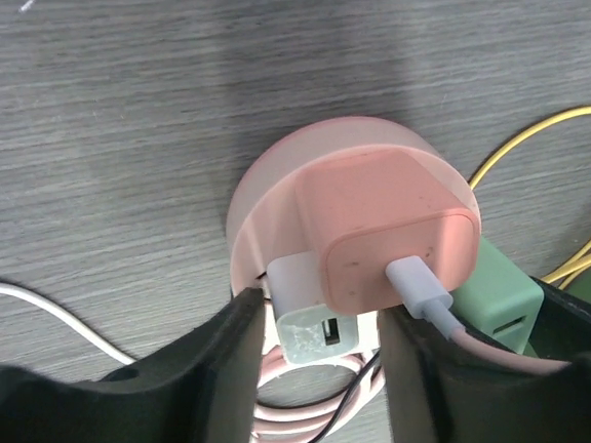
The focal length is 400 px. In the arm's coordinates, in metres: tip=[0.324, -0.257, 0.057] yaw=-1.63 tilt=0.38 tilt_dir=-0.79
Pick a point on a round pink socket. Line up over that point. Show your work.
Round pink socket: at (298, 185)
Where the gripper would land: (320, 297)
Gap right in the picture ≈ -0.006 m
Gap up in the picture ≈ 0.045 m
Picture right, in the arm's axes = (cos(yaw), sin(yaw)) = (cos(-1.63), sin(-1.63)) = (-0.059, -0.998)
Picture up, in the arm's axes = (-sin(yaw), cos(yaw)) = (0.998, -0.059)
Move = gap right * picture right + gap up * picture up = -0.006 * (-0.059, -0.998) + 0.045 * (0.998, -0.059) = (0.045, 0.003) m
Goal = tip + move = (0.324, -0.257) + (0.045, 0.003) = (0.369, -0.254) m
Length of the move = sqrt(0.045^2 + 0.003^2) = 0.045 m
Lined up before the move (within 0.02 m)? 0.045 >= 0.02, so no
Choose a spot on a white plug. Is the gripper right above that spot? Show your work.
White plug: at (308, 318)
Where the gripper would land: (320, 297)
Gap right in the picture ≈ -0.009 m
Gap up in the picture ≈ 0.014 m (as if seen from straight overhead; perspective puts the point's pixel below the landing spot)
Picture right, in the arm's axes = (cos(yaw), sin(yaw)) = (cos(-1.63), sin(-1.63)) = (-0.059, -0.998)
Picture up, in the arm's axes = (-sin(yaw), cos(yaw)) = (0.998, -0.059)
Move = gap right * picture right + gap up * picture up = -0.009 * (-0.059, -0.998) + 0.014 * (0.998, -0.059) = (0.015, 0.008) m
Goal = tip + move = (0.324, -0.257) + (0.015, 0.008) = (0.339, -0.249) m
Length of the move = sqrt(0.015^2 + 0.008^2) = 0.017 m
Lined up (within 0.02 m)? 0.017 < 0.02, so yes
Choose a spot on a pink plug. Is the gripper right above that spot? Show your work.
Pink plug: at (395, 236)
Where the gripper would land: (320, 297)
Gap right in the picture ≈ 0.010 m
Gap up in the picture ≈ 0.047 m
Picture right, in the arm's axes = (cos(yaw), sin(yaw)) = (cos(-1.63), sin(-1.63)) = (-0.059, -0.998)
Picture up, in the arm's axes = (-sin(yaw), cos(yaw)) = (0.998, -0.059)
Move = gap right * picture right + gap up * picture up = 0.010 * (-0.059, -0.998) + 0.047 * (0.998, -0.059) = (0.046, -0.013) m
Goal = tip + move = (0.324, -0.257) + (0.046, -0.013) = (0.370, -0.270) m
Length of the move = sqrt(0.046^2 + (-0.013)^2) = 0.048 m
Lined up (within 0.02 m)? 0.048 >= 0.02, so no
